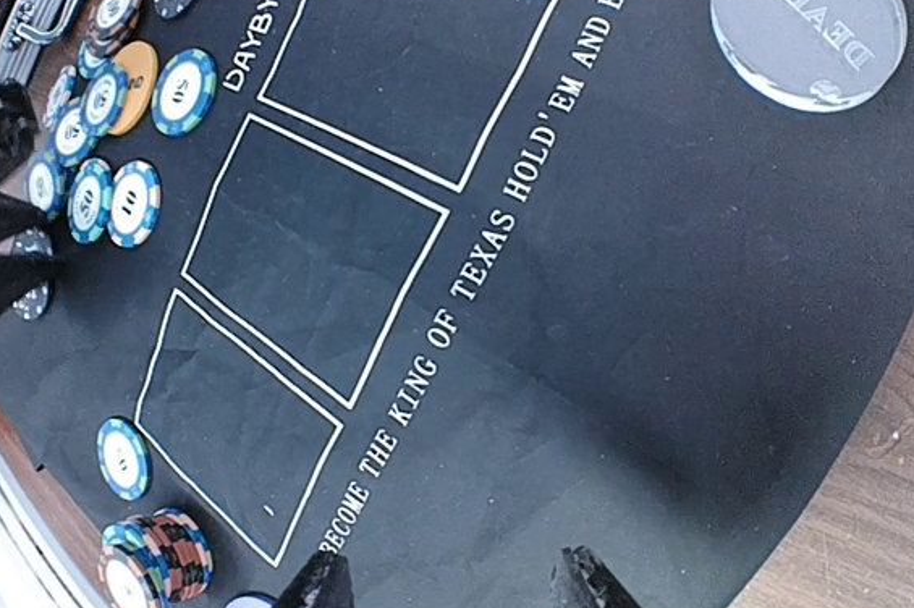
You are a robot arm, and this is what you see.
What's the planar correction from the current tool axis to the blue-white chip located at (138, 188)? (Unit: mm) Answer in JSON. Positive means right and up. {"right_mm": -138, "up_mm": 39}
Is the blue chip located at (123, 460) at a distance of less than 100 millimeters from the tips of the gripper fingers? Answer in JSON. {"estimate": false}
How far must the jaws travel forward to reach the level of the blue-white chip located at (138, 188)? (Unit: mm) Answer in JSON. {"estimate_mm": 154}
